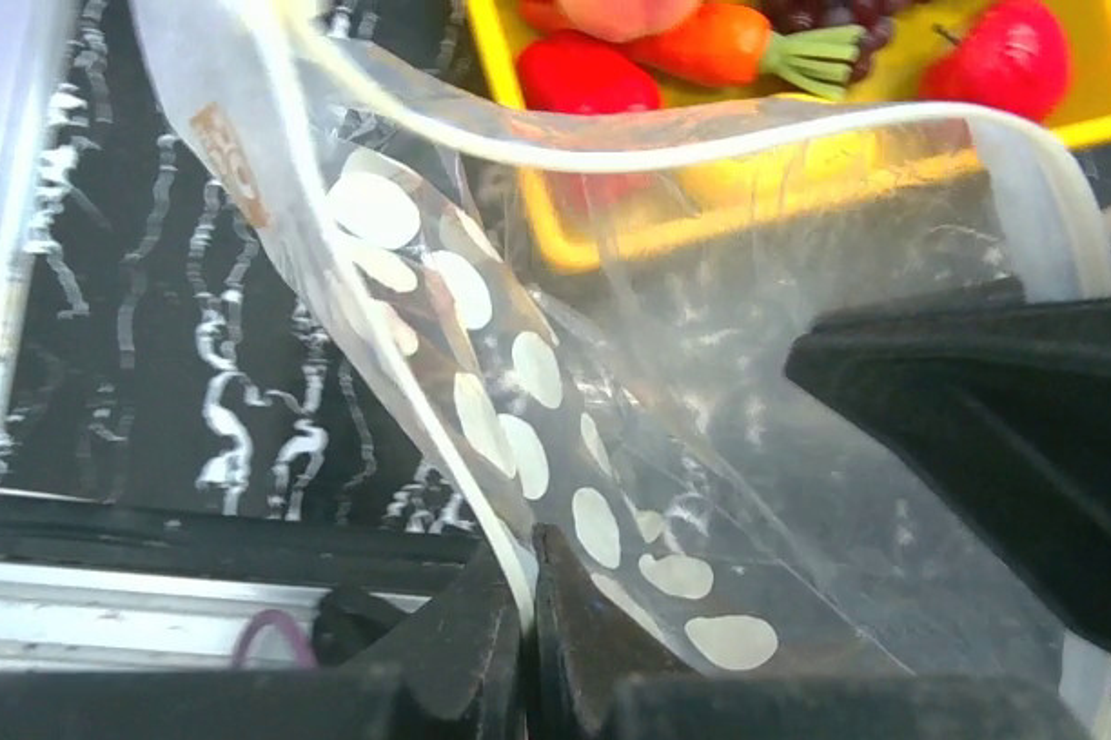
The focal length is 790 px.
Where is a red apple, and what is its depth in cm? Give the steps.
Position in the image: (1001, 71)
Edges: (954, 44), (1070, 68)
Apparent span = sqrt((1070 - 954)^2 + (68 - 44)^2) = 118 px
True span: about 6.5 cm
Distance = focal length * true span / apparent span = 790 * 6.5 / 118 = 43.5 cm
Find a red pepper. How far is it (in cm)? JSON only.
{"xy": [580, 80], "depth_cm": 39.9}
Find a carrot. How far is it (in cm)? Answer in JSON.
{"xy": [723, 46], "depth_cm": 42.9}
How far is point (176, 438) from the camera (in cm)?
42.3
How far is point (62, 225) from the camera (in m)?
0.43
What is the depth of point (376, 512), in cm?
43.1
